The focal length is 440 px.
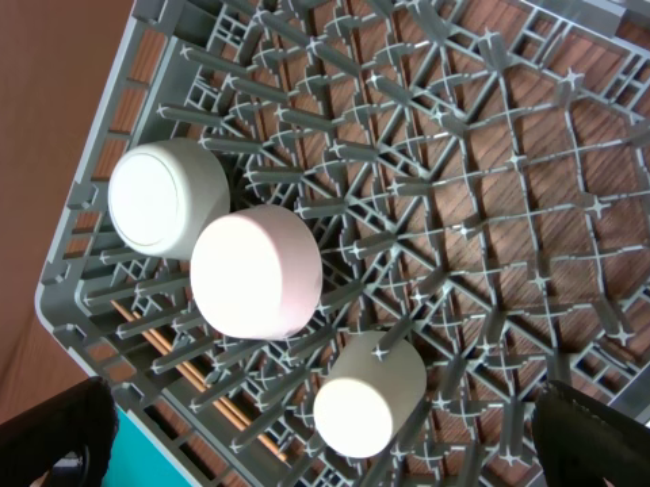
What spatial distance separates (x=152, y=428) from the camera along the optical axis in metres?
0.41

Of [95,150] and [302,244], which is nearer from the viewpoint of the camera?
[302,244]

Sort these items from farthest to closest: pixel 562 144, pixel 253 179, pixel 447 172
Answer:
pixel 253 179, pixel 447 172, pixel 562 144

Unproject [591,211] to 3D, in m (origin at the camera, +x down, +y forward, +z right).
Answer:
(-0.023, 0.316, 0.192)

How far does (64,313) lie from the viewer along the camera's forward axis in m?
0.47

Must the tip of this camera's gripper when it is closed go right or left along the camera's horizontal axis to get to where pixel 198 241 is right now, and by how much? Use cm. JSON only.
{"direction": "left", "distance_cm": 10.4}

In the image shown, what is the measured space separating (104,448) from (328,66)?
1.182 ft

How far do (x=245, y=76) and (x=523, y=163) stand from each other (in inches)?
10.24

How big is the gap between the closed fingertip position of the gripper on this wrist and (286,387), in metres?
0.34

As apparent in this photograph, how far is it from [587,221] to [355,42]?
9.20 inches

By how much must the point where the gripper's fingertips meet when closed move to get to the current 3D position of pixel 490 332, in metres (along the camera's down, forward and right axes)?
(0.033, 0.239, 0.127)

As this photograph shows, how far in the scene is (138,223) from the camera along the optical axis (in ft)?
1.27

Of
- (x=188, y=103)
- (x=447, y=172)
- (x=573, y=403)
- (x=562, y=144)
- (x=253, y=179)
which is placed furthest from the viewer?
(x=188, y=103)

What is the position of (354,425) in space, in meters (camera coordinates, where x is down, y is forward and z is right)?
(0.124, 0.300, 0.020)

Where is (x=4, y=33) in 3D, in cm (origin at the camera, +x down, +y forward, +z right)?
(-18.9, 38.8, -28.7)

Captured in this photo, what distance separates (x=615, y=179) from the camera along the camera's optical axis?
0.31 m

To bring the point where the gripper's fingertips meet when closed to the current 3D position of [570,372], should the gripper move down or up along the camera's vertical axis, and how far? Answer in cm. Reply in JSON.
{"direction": "down", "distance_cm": 6.3}

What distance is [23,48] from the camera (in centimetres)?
40.8

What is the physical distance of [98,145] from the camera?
1.303 feet

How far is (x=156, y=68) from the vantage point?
396 millimetres

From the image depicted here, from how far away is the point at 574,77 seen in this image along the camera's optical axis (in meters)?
0.30

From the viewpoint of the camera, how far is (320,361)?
426mm

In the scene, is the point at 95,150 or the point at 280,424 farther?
the point at 280,424

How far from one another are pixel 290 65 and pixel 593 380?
36.1 cm

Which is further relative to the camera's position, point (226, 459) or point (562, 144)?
point (226, 459)

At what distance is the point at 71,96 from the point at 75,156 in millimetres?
81
